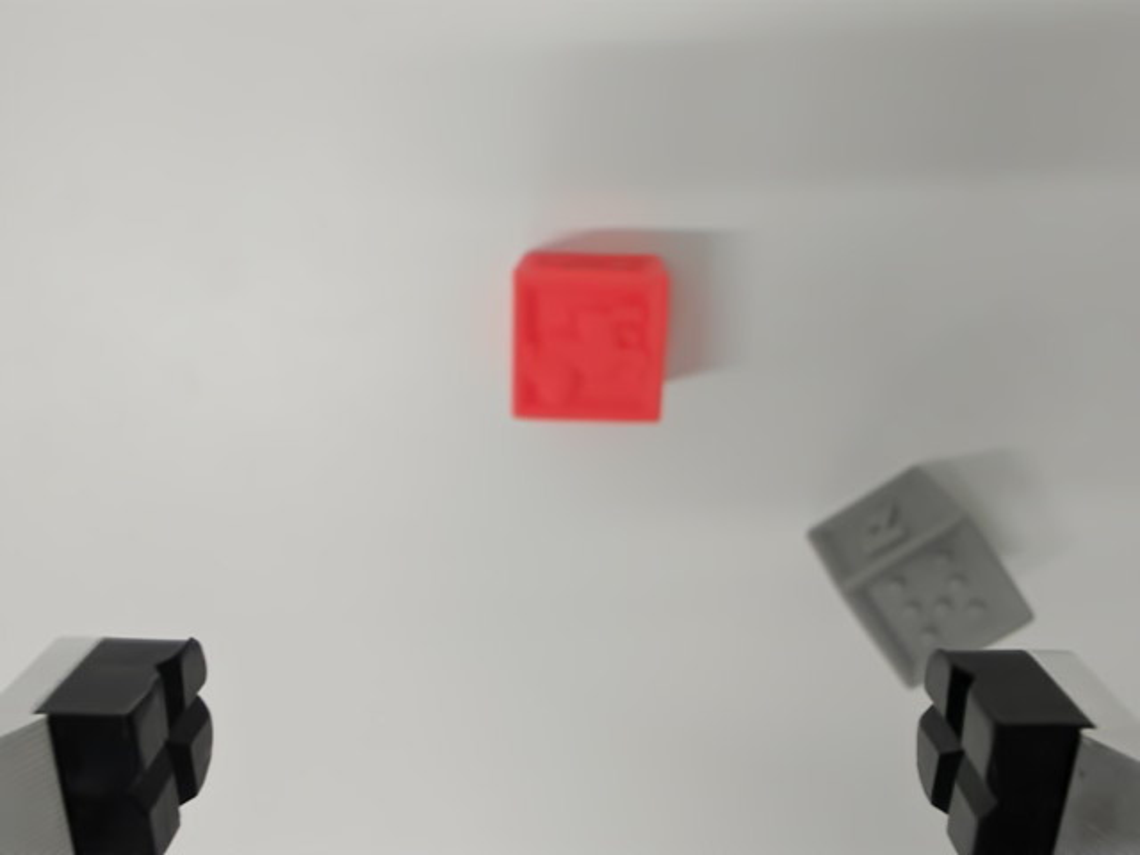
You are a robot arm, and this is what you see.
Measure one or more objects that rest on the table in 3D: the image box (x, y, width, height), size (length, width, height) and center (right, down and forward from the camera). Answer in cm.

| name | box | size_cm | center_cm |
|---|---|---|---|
| red cube block | [513, 253, 157, 167] | [5.5, 5.3, 5.1] | [0.8, -3.7, 34.1] |
| gray cube block | [809, 467, 224, 219] | [5.7, 5.5, 5.2] | [13.9, 5.8, 36.4] |

